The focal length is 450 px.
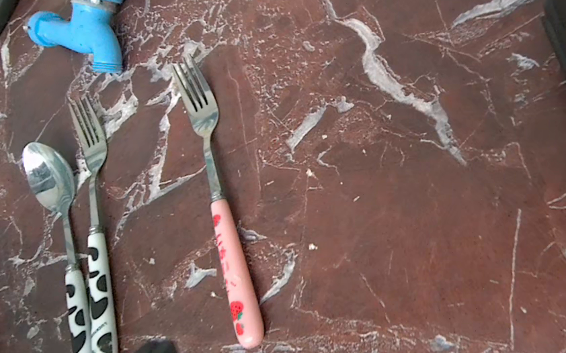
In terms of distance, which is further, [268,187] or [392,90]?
[268,187]

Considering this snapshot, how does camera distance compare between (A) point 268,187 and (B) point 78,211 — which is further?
(B) point 78,211

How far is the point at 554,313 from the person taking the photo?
7.74 inches

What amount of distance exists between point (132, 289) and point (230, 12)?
18.9 centimetres

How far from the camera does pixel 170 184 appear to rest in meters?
0.341

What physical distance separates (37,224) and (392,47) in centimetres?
31.4

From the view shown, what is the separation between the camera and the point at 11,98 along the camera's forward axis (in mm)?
461

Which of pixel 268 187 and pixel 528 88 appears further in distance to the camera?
pixel 268 187

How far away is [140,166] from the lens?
360 millimetres

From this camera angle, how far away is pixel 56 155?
0.394 metres

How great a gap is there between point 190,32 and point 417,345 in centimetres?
25.2

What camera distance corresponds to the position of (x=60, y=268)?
0.394 metres

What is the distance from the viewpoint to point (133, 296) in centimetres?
34.9

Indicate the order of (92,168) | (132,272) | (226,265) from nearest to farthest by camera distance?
(226,265), (132,272), (92,168)

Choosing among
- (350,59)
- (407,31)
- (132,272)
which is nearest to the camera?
(407,31)

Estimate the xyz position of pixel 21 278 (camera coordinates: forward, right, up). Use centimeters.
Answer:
(41.8, -19.3, -6.8)

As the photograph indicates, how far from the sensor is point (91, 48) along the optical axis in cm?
37.7

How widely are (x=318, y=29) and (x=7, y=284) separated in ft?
1.029

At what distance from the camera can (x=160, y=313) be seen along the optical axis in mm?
334

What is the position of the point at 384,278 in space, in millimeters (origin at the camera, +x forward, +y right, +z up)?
(246, 56, -50)

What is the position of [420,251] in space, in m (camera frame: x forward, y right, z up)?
(0.236, 0.073, -0.037)

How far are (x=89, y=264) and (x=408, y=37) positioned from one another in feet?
0.858

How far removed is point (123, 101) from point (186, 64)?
67 millimetres
